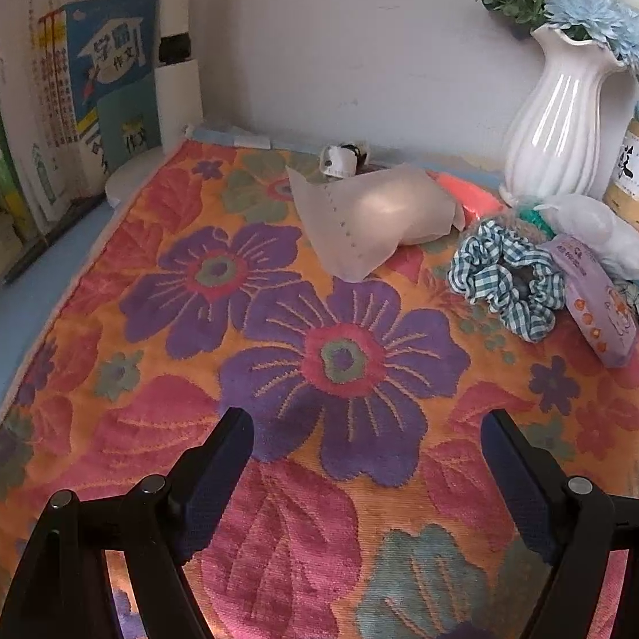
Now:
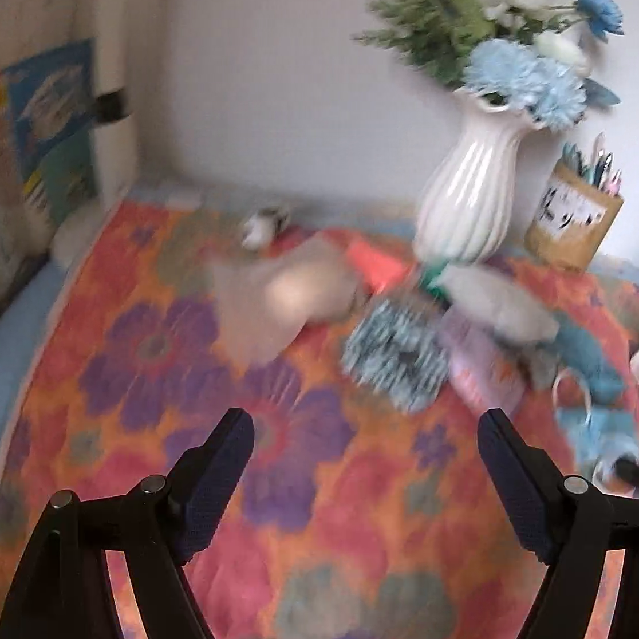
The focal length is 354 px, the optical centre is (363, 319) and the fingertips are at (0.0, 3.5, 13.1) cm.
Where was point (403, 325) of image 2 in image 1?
[513, 245]
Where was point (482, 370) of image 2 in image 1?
[598, 300]
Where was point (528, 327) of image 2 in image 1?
[638, 258]
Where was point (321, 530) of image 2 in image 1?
[429, 480]
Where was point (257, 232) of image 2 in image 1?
[338, 161]
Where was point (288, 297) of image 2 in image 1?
[381, 214]
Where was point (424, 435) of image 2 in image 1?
[544, 369]
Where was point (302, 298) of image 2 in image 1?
[396, 215]
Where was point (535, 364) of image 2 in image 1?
out of view
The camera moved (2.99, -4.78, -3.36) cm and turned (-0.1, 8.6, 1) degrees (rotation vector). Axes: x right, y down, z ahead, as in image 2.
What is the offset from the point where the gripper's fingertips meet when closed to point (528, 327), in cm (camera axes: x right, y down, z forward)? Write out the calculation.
Match in image 1: (638, 258)
Lens distortion: too large to triangulate
Depth ≈ 23.2 cm
Right of the camera ≈ 11.7 cm
Down from the camera ≈ 0.6 cm
Offset = (right, down, depth) − fingertips = (11.7, 0.6, 23.2) − (0.0, 3.5, 13.1) = (11.7, -2.9, 10.1) cm
Between the fingers? no
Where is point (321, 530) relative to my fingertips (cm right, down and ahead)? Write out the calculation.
Match in image 1: (429, 480)
Lens distortion: too large to triangulate
Depth ≈ 16.1 cm
Right of the camera ≈ -2.2 cm
Down from the camera ≈ 11.1 cm
Offset = (right, down, depth) − fingertips = (-2.2, 11.1, 16.1) − (0.0, 3.5, 13.1) = (-2.2, 7.6, 3.0) cm
Between the fingers? no
